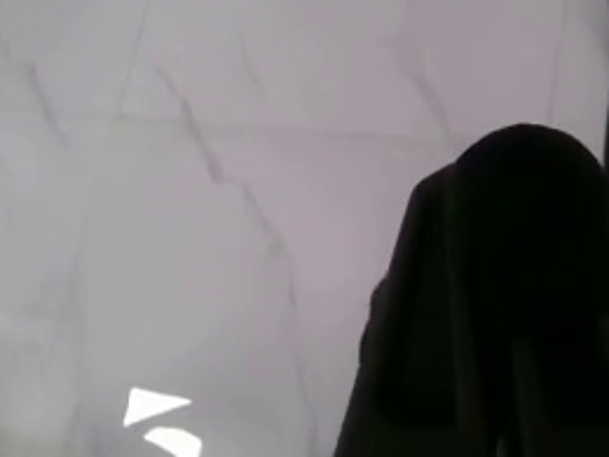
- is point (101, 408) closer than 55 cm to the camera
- No.
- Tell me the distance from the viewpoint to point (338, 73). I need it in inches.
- The camera is 50.9 in from point (338, 73).
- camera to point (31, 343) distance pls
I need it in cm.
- Roughly 141.3 cm.
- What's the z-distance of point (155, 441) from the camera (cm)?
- Roughly 127.8 cm from the viewpoint.
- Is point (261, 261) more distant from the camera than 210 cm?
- No.
